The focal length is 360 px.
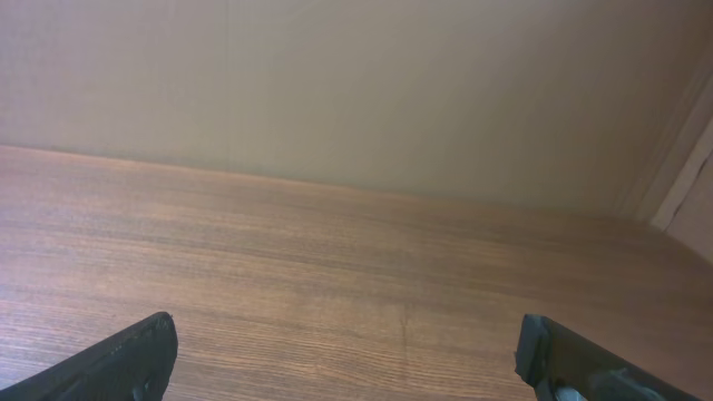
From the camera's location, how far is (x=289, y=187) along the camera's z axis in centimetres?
61.5

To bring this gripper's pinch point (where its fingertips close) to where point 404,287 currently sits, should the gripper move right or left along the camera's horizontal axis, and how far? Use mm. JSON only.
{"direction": "right", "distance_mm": 59}

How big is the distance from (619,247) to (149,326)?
66.7 cm

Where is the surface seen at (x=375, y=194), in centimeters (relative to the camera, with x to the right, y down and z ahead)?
(4.0, -0.9, 63.2)

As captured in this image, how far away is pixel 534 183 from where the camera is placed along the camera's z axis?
64.5cm

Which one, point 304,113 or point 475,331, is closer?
point 475,331

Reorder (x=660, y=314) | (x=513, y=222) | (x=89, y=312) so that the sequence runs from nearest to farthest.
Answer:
(x=89, y=312) → (x=660, y=314) → (x=513, y=222)

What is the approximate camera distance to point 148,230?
45.4cm

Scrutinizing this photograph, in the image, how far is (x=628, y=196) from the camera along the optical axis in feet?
2.12

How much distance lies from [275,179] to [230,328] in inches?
13.55

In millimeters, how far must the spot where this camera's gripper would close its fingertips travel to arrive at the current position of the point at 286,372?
232

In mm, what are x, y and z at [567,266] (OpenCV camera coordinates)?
(294, 92, 491)

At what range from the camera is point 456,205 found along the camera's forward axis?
628 mm

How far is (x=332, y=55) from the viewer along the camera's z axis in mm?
567

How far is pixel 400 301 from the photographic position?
0.39 meters

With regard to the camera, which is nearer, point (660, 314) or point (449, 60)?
point (660, 314)

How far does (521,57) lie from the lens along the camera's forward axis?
22.00 inches

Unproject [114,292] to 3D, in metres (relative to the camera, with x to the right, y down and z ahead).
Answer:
(-0.233, 0.091, 0.350)

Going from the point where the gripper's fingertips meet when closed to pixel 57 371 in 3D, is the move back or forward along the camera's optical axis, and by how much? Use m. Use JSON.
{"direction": "back", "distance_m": 0.033}

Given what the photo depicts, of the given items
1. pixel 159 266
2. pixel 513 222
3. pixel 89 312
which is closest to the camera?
pixel 89 312

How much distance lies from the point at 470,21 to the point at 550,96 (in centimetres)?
18.0

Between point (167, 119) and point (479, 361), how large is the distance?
59.6 centimetres

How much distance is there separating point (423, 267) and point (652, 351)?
24.3 cm

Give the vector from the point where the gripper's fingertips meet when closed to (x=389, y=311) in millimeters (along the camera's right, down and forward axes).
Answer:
(38, 80, 278)

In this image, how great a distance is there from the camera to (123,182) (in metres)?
0.56

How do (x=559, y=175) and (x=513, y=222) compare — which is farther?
(x=559, y=175)

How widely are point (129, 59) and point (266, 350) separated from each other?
52.9cm
